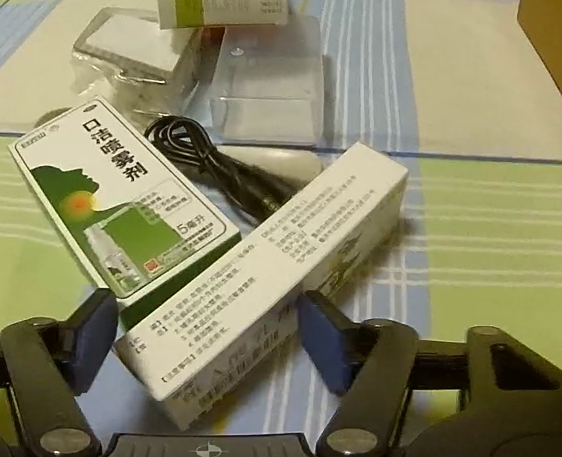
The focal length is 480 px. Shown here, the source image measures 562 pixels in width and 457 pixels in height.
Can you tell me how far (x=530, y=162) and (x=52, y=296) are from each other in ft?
0.804

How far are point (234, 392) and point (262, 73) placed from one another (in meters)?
0.184

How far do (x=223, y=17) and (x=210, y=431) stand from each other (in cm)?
20.1

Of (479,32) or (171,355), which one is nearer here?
(171,355)

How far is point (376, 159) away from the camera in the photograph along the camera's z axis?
191 millimetres

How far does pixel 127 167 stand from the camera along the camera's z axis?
0.653 ft

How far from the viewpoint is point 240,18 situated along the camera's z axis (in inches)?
9.59

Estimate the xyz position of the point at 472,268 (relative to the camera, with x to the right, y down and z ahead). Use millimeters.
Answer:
(83, 18, 202)

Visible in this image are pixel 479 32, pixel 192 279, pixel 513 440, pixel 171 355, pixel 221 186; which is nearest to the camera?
pixel 513 440

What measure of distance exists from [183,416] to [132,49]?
7.54 inches

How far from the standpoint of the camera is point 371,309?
19.3 cm

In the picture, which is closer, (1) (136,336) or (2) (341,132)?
(1) (136,336)

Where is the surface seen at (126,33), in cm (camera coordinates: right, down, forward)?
(-8.6, -11.1, 25.3)

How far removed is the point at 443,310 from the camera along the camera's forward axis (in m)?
0.191

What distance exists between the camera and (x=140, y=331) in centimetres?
14.7

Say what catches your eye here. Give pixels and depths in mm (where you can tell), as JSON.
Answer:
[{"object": "clear plastic case", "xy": [267, 84]}, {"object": "green-and-white spray box", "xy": [117, 202], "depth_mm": 188}, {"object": "long white box", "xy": [274, 273], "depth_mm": 160}, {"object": "black cable", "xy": [209, 156]}]

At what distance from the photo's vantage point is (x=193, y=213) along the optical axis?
18.6 centimetres

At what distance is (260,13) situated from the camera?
0.797ft
